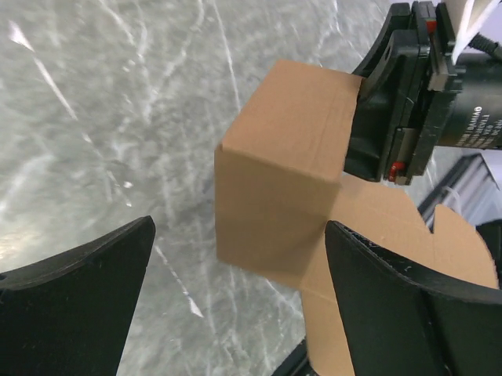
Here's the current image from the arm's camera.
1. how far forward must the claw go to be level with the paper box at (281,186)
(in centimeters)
1.4cm
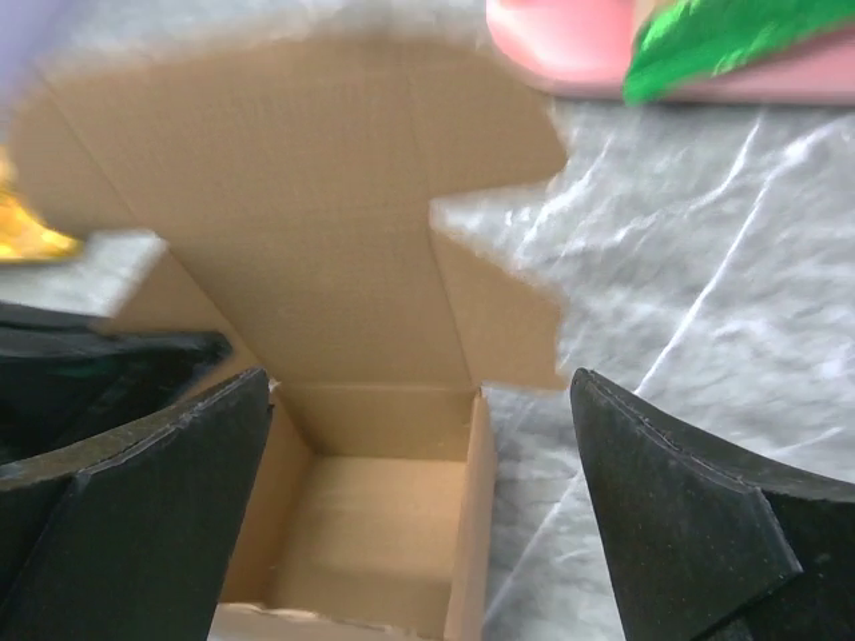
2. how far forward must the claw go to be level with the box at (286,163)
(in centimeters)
5.5cm
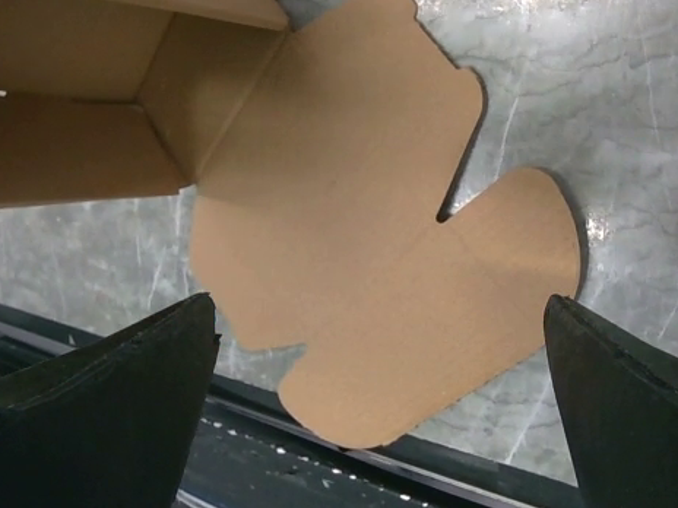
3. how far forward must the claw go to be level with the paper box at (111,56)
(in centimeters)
15.4cm
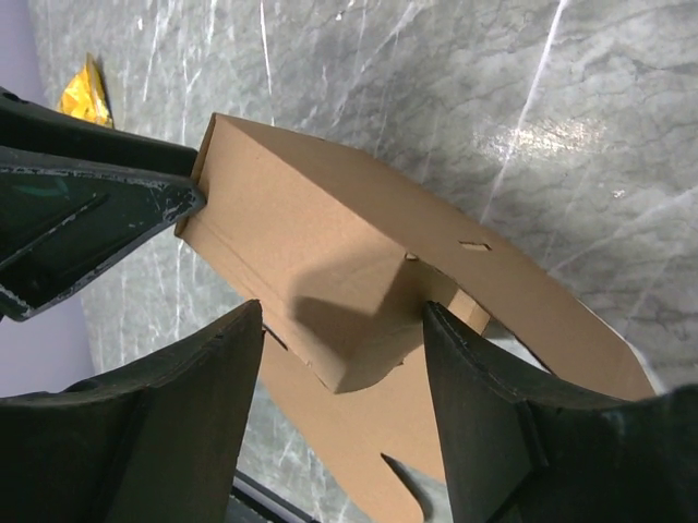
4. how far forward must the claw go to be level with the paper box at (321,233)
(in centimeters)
1.7cm
